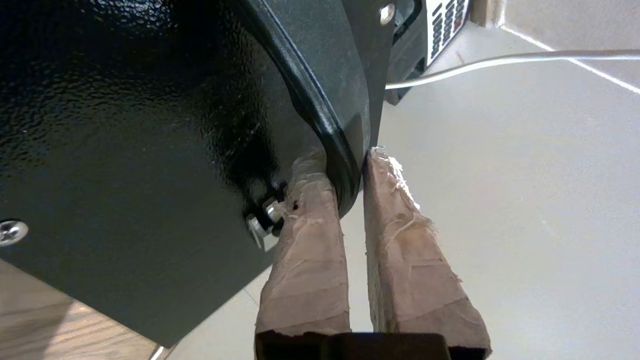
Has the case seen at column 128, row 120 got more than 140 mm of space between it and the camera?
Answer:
No
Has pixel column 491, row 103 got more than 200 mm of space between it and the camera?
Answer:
Yes
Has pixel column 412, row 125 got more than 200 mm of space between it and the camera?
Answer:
Yes
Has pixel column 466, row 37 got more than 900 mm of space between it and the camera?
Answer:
No
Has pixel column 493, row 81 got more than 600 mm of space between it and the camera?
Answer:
No
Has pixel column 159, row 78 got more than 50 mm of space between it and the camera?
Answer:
Yes
